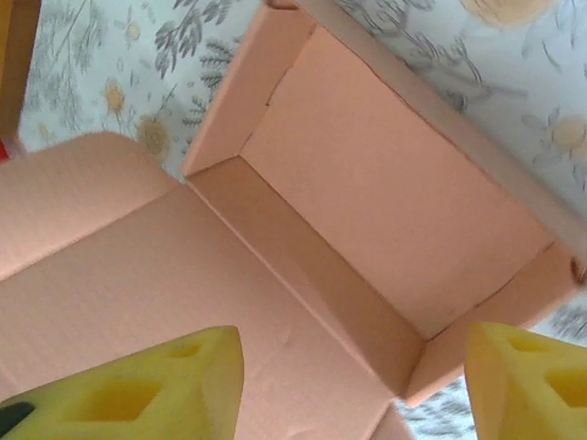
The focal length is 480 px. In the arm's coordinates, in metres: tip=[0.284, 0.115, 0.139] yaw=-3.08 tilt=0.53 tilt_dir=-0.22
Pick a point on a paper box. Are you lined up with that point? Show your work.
Paper box: pixel (347, 224)
Where the gripper would land: (499, 170)
Error right in the picture ≈ -0.071 m
Error up in the picture ≈ -0.037 m
Picture right, in the arm's axes = (cos(yaw), sin(yaw)) = (cos(-3.08), sin(-3.08)) = (-0.998, -0.062)
Picture up, in the arm's axes = (-sin(yaw), cos(yaw)) = (0.062, -0.998)
Move = error right × picture right + error up × picture up = -0.071 × (-0.998, -0.062) + (-0.037) × (0.062, -0.998) = (0.069, 0.041) m
New position = tip + move = (0.284, 0.115) + (0.069, 0.041) = (0.353, 0.156) m
Distance to move = √(0.069² + 0.041²) = 0.080 m
Lined up (within 0.02 m)? 0.080 ≥ 0.02, so no
